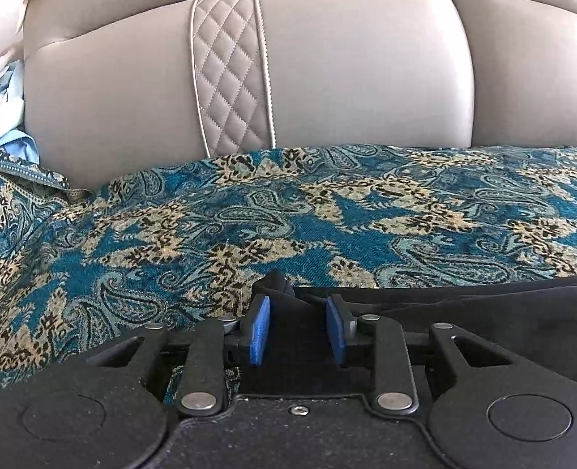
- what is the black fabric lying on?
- the patterned teal cover
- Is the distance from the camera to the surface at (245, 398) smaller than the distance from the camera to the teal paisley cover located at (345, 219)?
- yes
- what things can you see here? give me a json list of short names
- ["beige sofa backrest", "teal paisley cover", "black cloth", "light blue cloth", "black gripper with blue fingertips"]
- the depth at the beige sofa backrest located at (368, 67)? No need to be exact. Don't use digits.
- thirty-six centimetres
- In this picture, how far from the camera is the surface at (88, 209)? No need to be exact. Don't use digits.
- thirty-seven centimetres
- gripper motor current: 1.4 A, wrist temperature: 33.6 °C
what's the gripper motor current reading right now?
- the gripper motor current is 1.4 A.
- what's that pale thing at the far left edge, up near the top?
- a light blue cloth
